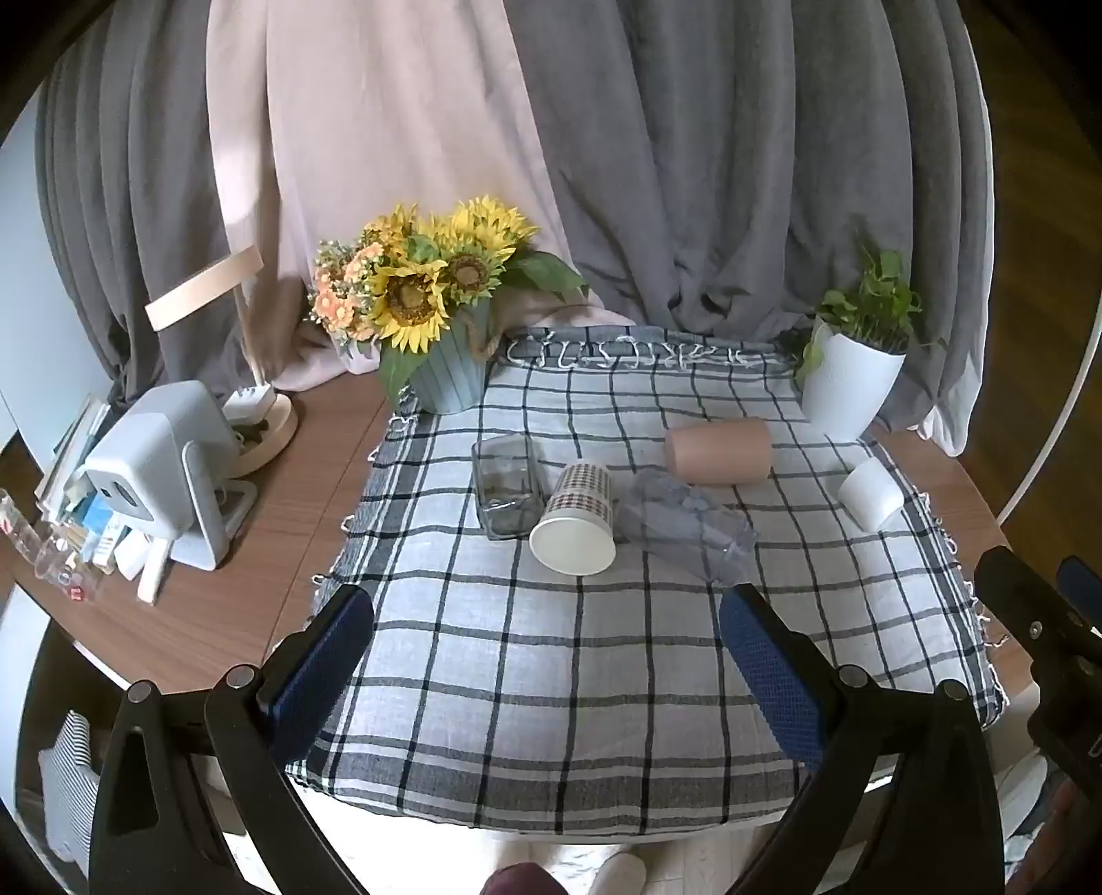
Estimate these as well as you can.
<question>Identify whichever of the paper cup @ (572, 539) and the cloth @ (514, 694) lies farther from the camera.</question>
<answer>the paper cup</answer>
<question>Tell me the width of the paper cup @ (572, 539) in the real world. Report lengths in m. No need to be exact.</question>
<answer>0.06 m</answer>
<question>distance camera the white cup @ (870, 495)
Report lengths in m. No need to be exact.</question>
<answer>0.36 m</answer>
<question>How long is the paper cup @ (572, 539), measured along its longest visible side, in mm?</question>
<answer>99 mm</answer>
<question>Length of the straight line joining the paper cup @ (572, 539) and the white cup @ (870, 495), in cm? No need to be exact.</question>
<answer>33 cm</answer>
